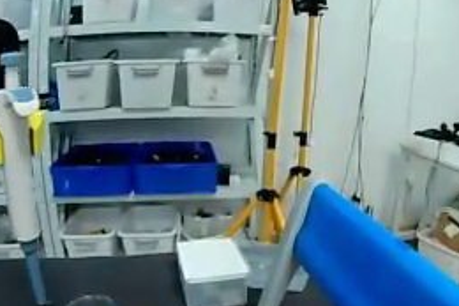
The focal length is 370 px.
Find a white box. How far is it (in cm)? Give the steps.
Pixel: (214, 269)
Endpoints: (182, 278), (248, 269)
Apparent span = sqrt((248 - 182)^2 + (278 - 269)^2) = 67 px
True span: about 10.6 cm
Depth = focal length * true span / apparent span = 370 * 10.6 / 67 = 58.5 cm
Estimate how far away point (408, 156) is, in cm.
246.9
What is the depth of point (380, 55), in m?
2.491
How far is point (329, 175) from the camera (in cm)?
265.9
